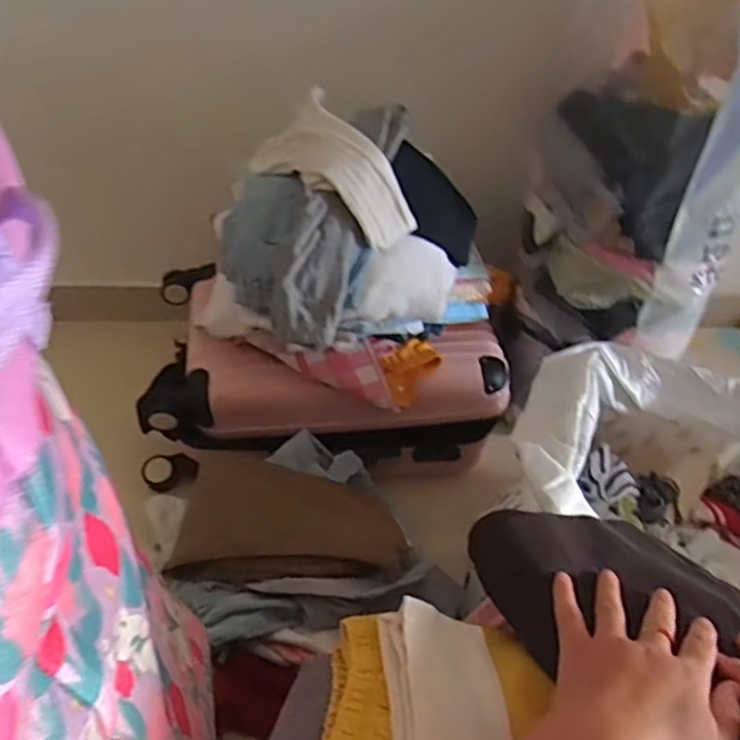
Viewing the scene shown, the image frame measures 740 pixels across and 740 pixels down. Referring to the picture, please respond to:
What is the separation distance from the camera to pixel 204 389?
1.053 meters

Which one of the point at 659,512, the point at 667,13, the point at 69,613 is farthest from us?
the point at 667,13

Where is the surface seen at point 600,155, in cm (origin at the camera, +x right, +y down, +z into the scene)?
(33.5, -31.2, 97.4)

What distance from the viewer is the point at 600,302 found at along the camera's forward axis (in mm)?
1067

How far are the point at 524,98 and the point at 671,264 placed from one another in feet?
1.366

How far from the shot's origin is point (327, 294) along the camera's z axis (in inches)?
34.41

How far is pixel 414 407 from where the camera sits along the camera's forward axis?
108.1cm

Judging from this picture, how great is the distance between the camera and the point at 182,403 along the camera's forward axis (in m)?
1.063

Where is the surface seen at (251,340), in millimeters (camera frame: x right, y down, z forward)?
(-188, -47, 1070)

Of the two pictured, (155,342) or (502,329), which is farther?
(155,342)

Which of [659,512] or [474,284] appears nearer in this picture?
[659,512]

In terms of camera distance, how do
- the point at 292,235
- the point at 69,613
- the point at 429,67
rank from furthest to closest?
1. the point at 429,67
2. the point at 292,235
3. the point at 69,613

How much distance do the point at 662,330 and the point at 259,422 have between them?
67.0cm

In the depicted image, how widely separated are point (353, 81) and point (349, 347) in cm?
69.9

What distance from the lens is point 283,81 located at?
4.928ft

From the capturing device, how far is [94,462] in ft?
1.262

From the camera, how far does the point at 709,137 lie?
2.797 ft

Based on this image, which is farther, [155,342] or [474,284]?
[155,342]

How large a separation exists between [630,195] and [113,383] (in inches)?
40.65

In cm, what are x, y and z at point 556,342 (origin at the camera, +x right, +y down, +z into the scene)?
(32.1, -4.8, 114.5)

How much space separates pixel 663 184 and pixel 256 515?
2.349 ft

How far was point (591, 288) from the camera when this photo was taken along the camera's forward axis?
1.059 metres

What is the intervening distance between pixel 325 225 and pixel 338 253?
0.040m
